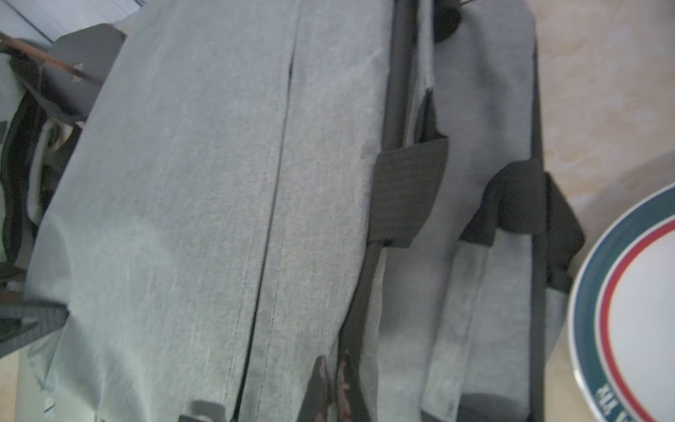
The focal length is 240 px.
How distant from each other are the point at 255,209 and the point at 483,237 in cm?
13.1

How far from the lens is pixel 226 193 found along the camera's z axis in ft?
0.42

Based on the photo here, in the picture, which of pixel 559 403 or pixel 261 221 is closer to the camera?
pixel 261 221

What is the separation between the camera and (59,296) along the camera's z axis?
0.16 metres

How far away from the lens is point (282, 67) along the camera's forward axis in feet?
0.45

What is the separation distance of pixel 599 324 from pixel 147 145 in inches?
11.94

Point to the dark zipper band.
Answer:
(399, 72)

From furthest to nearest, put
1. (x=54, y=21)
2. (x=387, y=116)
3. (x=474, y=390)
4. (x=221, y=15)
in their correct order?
(x=54, y=21) > (x=221, y=15) > (x=474, y=390) > (x=387, y=116)

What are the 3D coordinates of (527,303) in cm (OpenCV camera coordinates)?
(11.3, 5.1, 14.1)

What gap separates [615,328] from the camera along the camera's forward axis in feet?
0.46

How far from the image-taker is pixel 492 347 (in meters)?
0.14

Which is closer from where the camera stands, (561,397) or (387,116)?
(387,116)

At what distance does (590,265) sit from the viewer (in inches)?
5.56

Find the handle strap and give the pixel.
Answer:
[407,189]

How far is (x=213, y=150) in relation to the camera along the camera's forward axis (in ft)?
0.46

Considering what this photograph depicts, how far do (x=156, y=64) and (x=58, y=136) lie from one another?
330 millimetres

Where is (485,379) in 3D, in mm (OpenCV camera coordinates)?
(88, 94, 140)

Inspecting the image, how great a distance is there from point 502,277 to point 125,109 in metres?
0.29

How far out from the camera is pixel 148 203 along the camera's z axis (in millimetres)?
144
